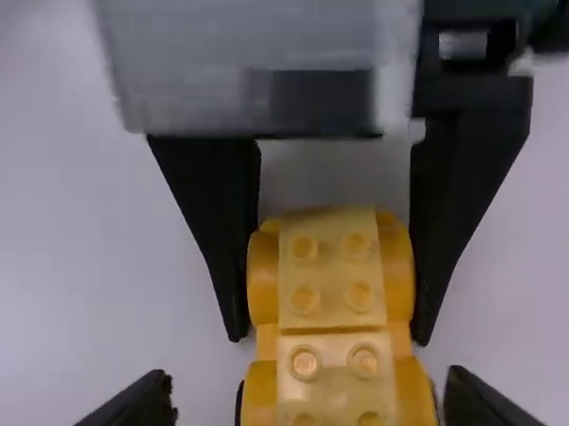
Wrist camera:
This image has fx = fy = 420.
fingertip-to-paler yellow block at (338, 408) displacement - right by 0.8 cm, down by 1.5 cm and forward by 0.9 cm
